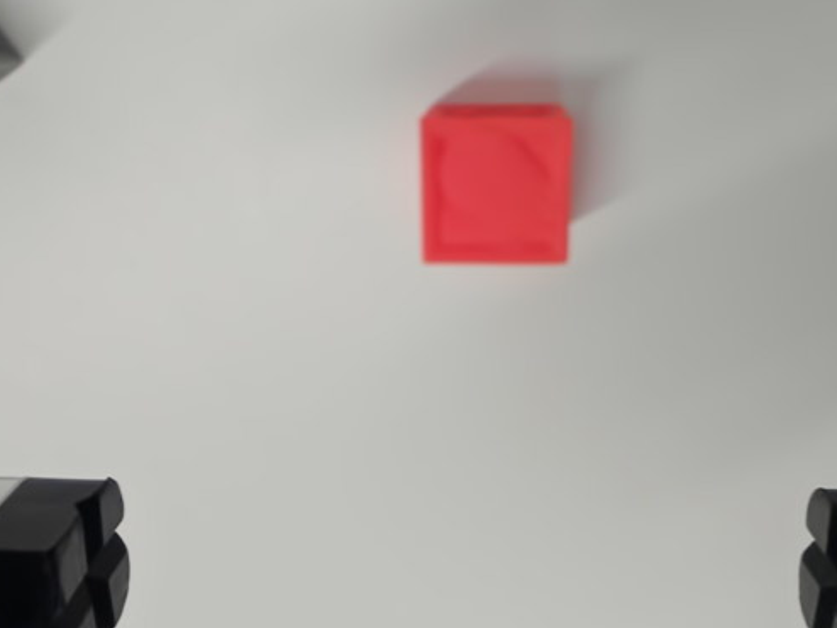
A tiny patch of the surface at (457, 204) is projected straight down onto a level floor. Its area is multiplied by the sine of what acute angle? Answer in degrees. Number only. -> 89
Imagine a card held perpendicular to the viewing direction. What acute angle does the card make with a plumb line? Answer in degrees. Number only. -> 70
